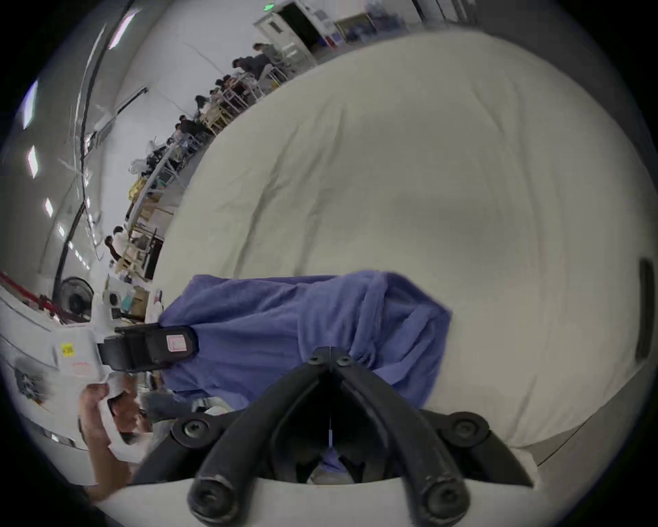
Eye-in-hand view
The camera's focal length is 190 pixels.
[request] From the camera's point of view, is point <461, 264> more than 30 cm away? Answer in JSON.
[reply] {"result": false}
[request] what depth is point <203, 131> at
Report lengths in cm. Answer in JSON.
[reply] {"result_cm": 383.9}
[request] Okay, how far behind point <372, 183> does point <264, 124> sit (cm)? Answer in JSON.
[reply] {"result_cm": 34.1}
[request] Say whether point <474, 290> is located less than 9 cm from the camera that shot this. Answer in JSON.
[reply] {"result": false}
[request] What's the distance to point <386, 189> from the camera position (cm)? Answer in JSON.
[reply] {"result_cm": 24.2}
[request] More than 7.7 cm between the camera and point <443, 272>? Answer in JSON.
[reply] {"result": true}
[request] I'm wondering how far point <203, 131> is from point <461, 264>. Report lengths in cm. Answer in JSON.
[reply] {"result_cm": 633.1}
